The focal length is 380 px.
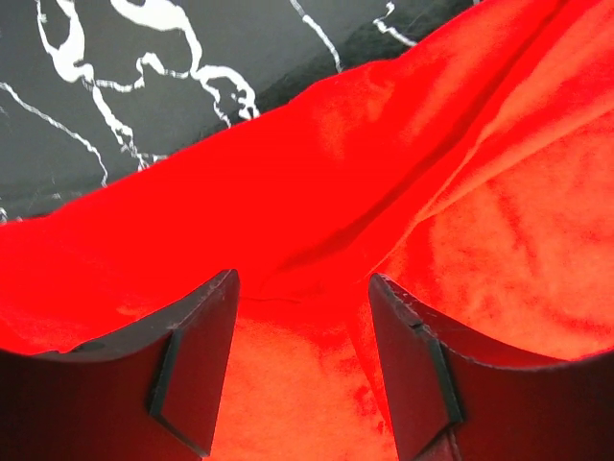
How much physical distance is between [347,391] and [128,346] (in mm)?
153

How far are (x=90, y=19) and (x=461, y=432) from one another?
207mm

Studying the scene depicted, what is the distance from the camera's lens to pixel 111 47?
0.17m

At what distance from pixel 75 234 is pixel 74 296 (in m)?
0.03

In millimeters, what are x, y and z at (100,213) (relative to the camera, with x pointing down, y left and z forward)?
(-9, 93, 166)

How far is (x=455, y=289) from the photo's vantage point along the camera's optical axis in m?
0.19

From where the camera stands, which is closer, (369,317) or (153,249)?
(153,249)

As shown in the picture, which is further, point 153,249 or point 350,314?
point 350,314

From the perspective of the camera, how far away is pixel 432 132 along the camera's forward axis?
160 millimetres

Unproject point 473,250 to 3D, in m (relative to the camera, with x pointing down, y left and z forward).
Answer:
(0.008, -0.081, 0.184)

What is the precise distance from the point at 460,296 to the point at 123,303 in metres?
0.17

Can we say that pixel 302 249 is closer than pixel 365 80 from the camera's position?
No

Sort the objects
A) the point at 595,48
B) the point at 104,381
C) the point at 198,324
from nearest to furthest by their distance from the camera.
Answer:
the point at 104,381
the point at 198,324
the point at 595,48

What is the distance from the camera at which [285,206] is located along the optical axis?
0.563 ft

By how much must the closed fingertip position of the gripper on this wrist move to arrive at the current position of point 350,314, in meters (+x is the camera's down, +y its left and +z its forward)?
(0.022, -0.023, 0.041)

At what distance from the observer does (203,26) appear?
0.17 metres

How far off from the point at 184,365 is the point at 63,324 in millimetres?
128

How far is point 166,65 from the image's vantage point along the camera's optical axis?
170mm

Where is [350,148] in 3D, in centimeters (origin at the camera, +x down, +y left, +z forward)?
(-3.8, -1.9, 16.5)

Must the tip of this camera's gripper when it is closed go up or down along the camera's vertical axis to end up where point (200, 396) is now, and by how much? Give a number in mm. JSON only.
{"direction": "down", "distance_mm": 25}

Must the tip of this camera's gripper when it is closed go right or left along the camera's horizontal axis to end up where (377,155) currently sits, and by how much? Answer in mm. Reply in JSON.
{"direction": "right", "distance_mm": 32}

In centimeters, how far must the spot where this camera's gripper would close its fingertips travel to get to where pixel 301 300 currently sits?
3.8

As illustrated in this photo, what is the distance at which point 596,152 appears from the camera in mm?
174

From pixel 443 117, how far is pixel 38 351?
21.9cm

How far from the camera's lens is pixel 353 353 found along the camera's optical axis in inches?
7.74

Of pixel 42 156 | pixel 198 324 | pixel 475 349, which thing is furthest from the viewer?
pixel 42 156

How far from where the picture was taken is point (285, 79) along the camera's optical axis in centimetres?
17.0
